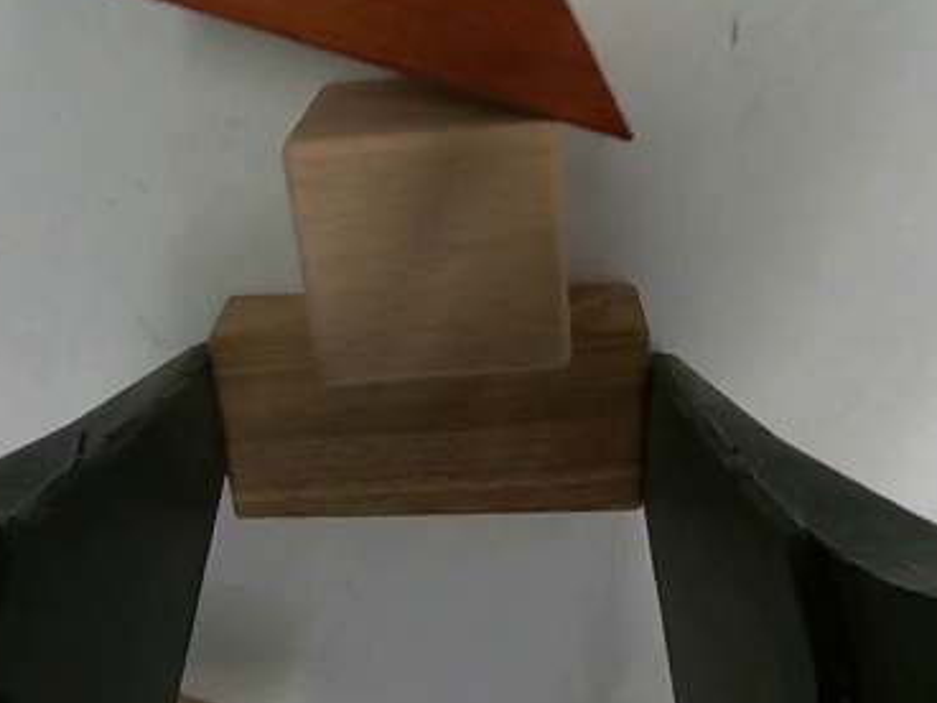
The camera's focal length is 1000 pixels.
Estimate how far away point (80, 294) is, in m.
0.146
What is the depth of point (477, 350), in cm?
11.6
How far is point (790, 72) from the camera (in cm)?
13.2
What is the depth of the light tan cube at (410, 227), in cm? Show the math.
Real size ≈ 2.9 cm
Edge pixels: (297, 236), (563, 217)
Size in the image = sqrt((563 - 297)^2 + (236 - 217)^2) = 267 px
Distance = focal length * real size / size in the image = 1000 * 2.9 / 267 = 10.9 cm
